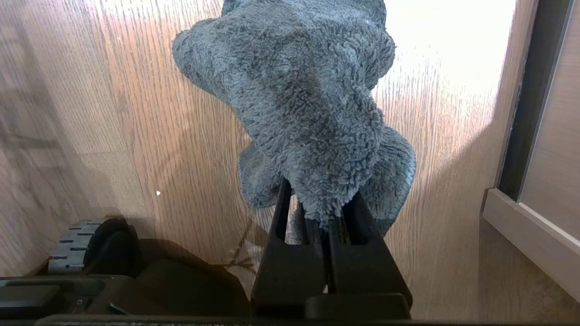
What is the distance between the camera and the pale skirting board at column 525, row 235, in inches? 16.7 in.
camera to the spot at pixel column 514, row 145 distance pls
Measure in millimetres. 461 mm.
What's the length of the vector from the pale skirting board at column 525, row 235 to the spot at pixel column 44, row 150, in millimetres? 772 mm.
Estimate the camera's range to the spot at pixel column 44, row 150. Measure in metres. 0.477 m.
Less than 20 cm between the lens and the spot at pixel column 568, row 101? No.
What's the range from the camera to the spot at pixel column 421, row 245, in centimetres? 56.2 cm.
